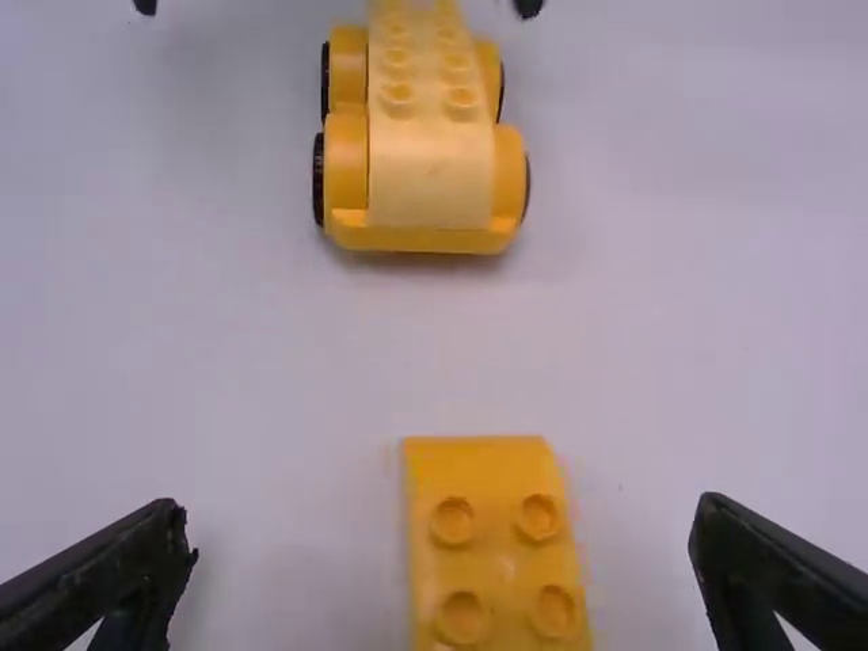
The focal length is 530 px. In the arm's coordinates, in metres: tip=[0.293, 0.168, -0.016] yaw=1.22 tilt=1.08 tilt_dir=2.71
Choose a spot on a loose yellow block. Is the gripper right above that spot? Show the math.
Loose yellow block: at (495, 544)
Spot straight below the gripper: (437, 531)
Gap right in the image ≈ 0.011 m
Gap up in the image ≈ -0.003 m
Image right, in the arm's axes = (cos(yaw), sin(yaw)) = (cos(1.22), sin(1.22)) = (0.344, 0.939)
Image up, in the arm's axes = (-sin(yaw), cos(yaw)) = (-0.939, 0.344)
Move = gap right × image right + gap up × image up = 0.011 × (0.344, 0.939) + (-0.003) × (-0.939, 0.344) = (0.007, 0.009) m
Target = tip + move = (0.293, 0.168) + (0.007, 0.009) = (0.300, 0.177) m
Distance to move = √(0.007² + 0.009²) = 0.011 m
Lined up (within 0.02 m)? 0.011 < 0.02, so yes
